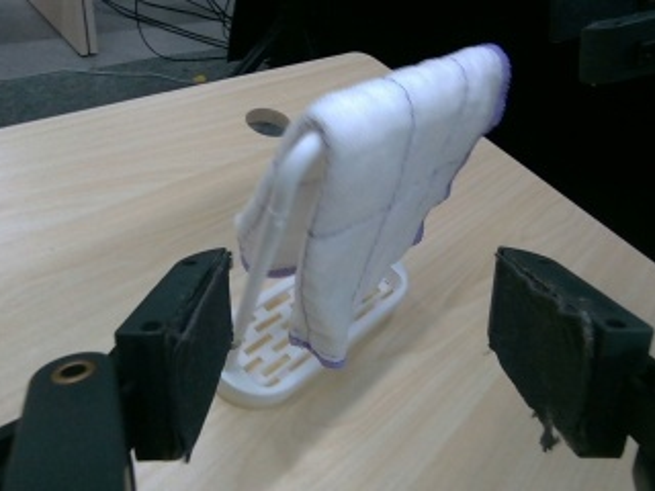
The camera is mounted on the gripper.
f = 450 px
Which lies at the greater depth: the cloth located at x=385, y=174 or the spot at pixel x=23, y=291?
the spot at pixel x=23, y=291

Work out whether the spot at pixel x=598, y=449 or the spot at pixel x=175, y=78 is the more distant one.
the spot at pixel x=175, y=78

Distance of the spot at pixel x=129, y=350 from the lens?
6.5 cm

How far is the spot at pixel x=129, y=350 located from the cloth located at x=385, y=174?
12.9 cm

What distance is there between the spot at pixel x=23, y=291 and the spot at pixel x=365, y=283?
21.8 cm

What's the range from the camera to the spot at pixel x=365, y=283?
22.9 cm

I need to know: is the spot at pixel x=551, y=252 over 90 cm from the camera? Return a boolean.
false

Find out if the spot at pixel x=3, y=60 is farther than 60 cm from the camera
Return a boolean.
true

